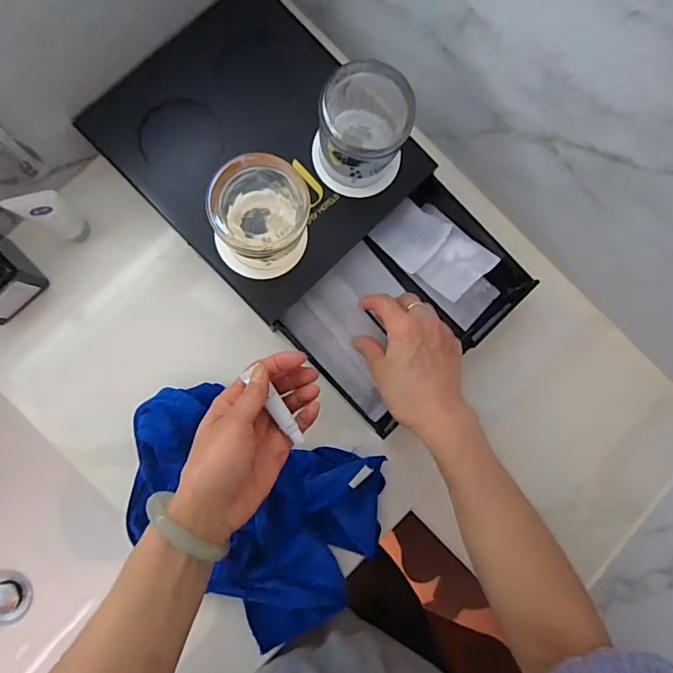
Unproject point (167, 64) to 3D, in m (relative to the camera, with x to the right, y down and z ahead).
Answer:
(-0.158, -0.255, 0.451)

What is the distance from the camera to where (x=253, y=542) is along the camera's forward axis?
46.7 cm

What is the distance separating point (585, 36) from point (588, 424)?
1.252ft

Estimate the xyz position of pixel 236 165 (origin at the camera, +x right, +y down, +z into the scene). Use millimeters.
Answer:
(-76, -131, 368)

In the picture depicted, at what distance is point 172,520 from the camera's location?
1.080 ft

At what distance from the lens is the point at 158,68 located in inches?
17.69

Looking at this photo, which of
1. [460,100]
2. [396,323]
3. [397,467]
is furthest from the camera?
[397,467]

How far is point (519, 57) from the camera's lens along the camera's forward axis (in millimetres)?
364

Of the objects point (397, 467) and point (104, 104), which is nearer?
point (104, 104)

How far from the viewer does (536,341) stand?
0.520m

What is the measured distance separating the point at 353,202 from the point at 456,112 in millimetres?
138

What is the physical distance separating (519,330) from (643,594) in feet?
0.921

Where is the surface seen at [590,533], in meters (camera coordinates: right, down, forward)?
(0.273, 0.212, 0.518)

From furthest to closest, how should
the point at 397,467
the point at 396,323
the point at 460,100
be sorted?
the point at 397,467
the point at 460,100
the point at 396,323

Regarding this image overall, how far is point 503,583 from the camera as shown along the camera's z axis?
1.197 feet

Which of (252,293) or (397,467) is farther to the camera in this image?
(397,467)

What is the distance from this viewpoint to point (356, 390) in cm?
49.3

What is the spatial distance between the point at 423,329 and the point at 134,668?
1.038 ft

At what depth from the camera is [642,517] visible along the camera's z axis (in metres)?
0.521

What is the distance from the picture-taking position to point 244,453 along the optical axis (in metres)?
0.346

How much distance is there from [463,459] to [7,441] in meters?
0.526

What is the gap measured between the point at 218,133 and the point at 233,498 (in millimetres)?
346

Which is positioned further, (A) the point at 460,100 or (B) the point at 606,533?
(B) the point at 606,533
